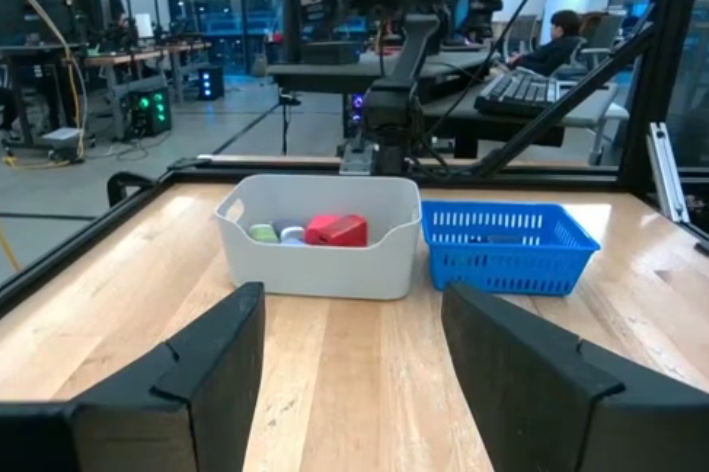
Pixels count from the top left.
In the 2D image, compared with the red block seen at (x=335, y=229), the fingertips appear lower.
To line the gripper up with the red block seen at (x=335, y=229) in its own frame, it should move 0.7 inches right and 5.0 inches down.
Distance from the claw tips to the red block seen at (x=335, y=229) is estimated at 15.2 inches.
